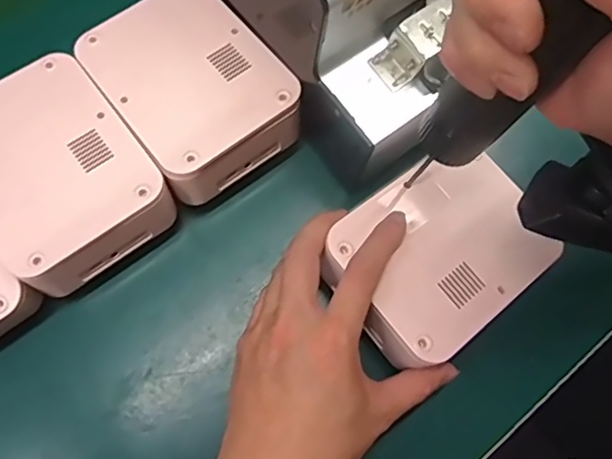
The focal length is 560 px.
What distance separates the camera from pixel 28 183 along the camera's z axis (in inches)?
12.70

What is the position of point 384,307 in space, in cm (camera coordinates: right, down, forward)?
(4.4, 4.3, 31.0)

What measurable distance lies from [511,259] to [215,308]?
0.616ft

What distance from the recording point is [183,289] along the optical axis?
0.366 metres

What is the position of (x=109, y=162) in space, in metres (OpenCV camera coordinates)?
(-0.115, -0.039, 0.327)

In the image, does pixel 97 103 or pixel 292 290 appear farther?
pixel 97 103

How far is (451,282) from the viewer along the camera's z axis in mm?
323

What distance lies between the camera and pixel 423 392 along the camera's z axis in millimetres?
318

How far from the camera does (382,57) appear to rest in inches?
12.87

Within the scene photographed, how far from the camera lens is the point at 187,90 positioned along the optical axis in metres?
0.341

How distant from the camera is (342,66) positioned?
32.8 cm

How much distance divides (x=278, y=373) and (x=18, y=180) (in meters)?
0.187

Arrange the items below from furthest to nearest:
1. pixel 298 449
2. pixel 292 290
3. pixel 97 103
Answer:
pixel 97 103 → pixel 292 290 → pixel 298 449

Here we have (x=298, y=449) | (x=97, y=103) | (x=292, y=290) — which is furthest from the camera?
(x=97, y=103)

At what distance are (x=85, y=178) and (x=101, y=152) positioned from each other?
1.8 centimetres

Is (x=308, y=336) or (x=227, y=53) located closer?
(x=308, y=336)

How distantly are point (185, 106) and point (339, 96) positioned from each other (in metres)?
0.093

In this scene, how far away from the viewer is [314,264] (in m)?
0.313

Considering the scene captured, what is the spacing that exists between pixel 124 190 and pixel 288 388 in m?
0.145

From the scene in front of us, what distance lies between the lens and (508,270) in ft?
1.081

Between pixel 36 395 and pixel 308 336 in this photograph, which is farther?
pixel 36 395

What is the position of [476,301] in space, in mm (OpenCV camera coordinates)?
(98, 42, 321)

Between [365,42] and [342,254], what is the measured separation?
131 mm
